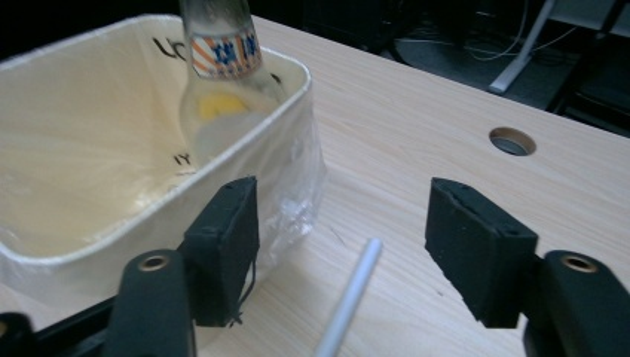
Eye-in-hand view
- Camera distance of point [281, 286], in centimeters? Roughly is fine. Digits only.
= 25
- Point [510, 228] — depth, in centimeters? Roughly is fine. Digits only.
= 7
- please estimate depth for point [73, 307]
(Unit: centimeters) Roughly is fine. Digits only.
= 10
